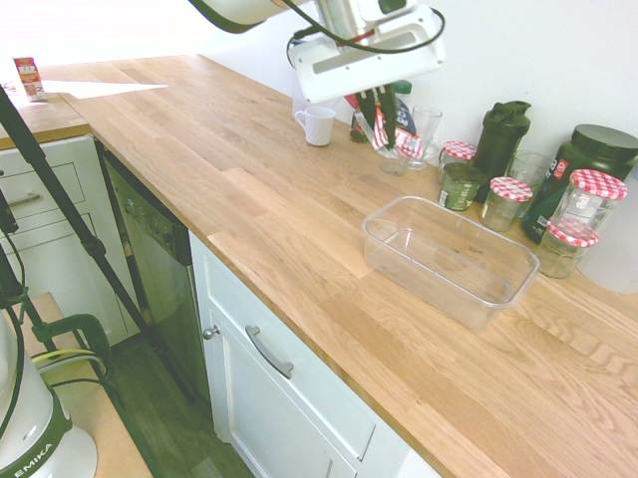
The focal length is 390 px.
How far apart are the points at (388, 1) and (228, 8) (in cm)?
18.1
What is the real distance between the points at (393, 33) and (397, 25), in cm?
1.1
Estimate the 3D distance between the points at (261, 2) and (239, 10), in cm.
3.1
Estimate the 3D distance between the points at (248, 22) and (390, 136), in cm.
24.8
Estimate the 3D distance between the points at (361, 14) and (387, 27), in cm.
3.9
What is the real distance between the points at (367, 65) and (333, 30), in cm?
6.5
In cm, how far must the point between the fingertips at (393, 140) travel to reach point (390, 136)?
1.6
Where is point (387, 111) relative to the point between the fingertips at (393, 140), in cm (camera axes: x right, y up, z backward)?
-1.6, 3.3, 3.9
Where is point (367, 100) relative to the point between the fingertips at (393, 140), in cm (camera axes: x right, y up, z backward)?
-4.5, 4.8, 4.1
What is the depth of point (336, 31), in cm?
47.5
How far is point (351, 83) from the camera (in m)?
0.535
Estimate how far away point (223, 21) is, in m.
0.444
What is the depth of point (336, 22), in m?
0.467
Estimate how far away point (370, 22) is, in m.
0.477
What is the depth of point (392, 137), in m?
0.578
